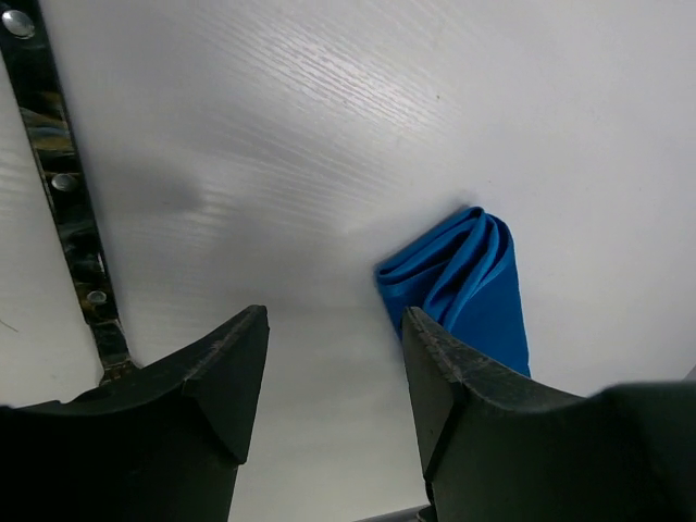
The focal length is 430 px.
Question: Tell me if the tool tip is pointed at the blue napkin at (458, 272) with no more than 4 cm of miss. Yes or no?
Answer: no

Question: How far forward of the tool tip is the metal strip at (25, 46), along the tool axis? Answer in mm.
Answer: 45 mm

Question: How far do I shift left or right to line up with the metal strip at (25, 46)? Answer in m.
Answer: left: 0.088 m

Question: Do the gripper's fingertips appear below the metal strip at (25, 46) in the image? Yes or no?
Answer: yes

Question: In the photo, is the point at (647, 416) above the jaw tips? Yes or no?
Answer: no

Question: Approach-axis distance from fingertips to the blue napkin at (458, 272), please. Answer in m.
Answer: 0.068 m

